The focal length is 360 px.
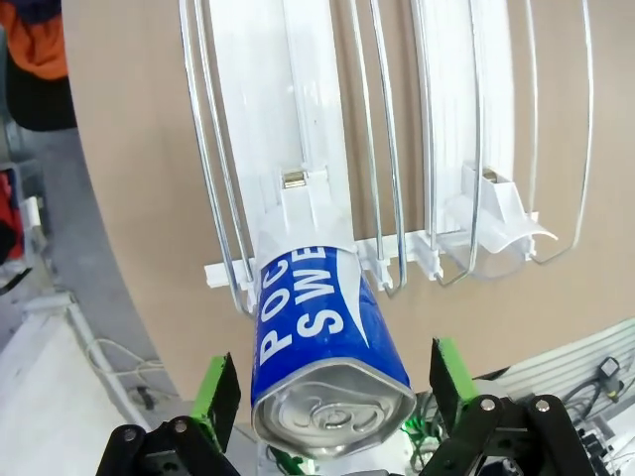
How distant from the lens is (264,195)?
211mm

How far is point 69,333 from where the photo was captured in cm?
120.8

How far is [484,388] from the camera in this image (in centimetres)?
52.8

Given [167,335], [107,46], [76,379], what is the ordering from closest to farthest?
1. [107,46]
2. [167,335]
3. [76,379]

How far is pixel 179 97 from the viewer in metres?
0.187

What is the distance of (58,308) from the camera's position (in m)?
1.213

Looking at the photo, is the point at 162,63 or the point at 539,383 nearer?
the point at 162,63

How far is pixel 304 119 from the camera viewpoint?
195mm

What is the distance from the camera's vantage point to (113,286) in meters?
1.220

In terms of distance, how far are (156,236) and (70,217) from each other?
3.851 ft

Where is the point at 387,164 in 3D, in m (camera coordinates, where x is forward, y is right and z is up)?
(0.216, 0.042, 0.049)

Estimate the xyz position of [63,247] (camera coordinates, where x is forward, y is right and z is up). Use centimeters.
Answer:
(113.0, -96.9, -1.3)

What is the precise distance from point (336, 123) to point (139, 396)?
1716mm

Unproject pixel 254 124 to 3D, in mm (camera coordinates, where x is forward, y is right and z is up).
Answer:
(193, -36, 67)

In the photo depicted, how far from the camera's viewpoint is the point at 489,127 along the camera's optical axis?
20.7cm

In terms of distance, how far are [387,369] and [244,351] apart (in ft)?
0.677

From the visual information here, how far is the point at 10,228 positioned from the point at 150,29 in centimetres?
116.5

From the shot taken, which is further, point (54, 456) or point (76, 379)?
point (76, 379)

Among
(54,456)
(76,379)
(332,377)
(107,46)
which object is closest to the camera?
(332,377)

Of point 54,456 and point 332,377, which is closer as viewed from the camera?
point 332,377

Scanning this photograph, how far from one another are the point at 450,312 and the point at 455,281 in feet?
0.130

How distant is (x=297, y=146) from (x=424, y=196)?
0.289ft

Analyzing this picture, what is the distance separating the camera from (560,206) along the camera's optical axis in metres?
0.248
